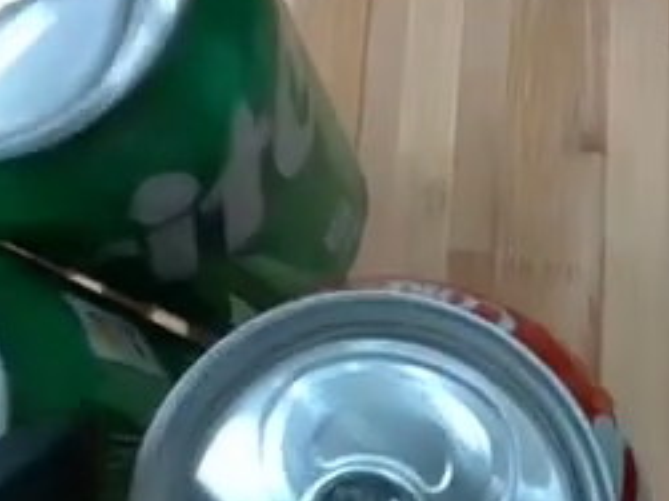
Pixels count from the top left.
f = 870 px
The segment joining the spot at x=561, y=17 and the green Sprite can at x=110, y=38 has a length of 0.158 meters.
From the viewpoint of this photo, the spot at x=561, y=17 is 0.236 meters away.
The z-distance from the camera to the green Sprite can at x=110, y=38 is 0.111 meters.
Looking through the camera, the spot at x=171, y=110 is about 0.116 meters away.
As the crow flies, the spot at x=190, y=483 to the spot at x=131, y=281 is 0.054 meters.
